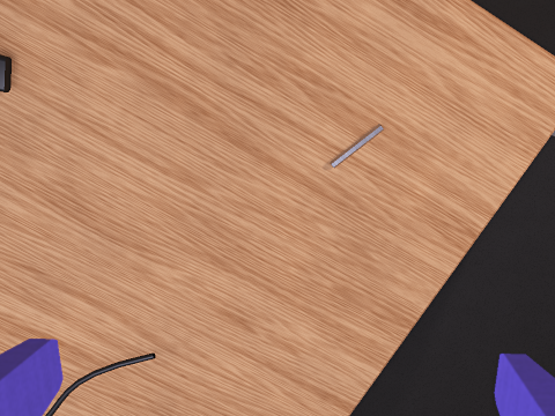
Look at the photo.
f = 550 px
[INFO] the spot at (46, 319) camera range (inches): 16.4
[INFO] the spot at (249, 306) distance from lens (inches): 15.7
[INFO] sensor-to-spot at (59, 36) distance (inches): 14.0
